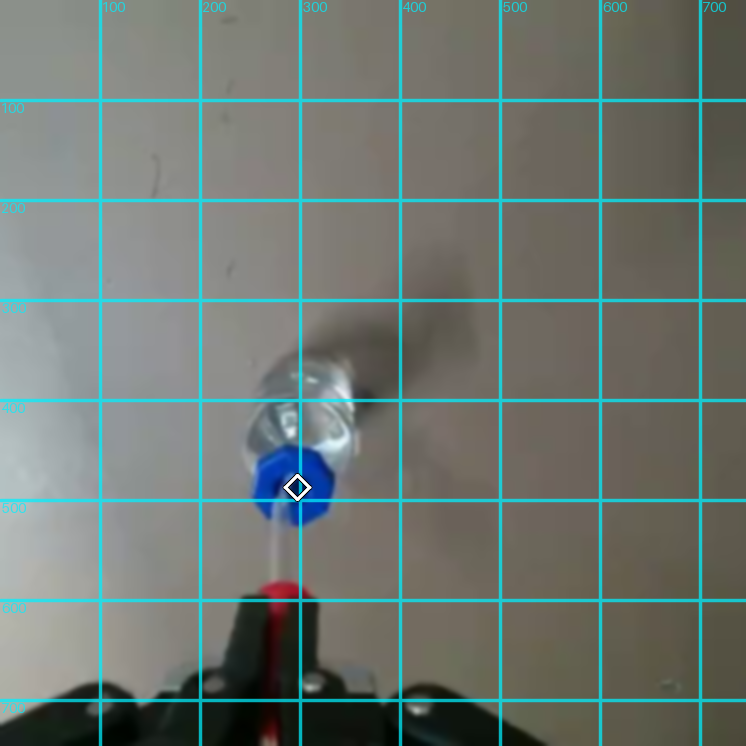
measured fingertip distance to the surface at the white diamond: 125 mm
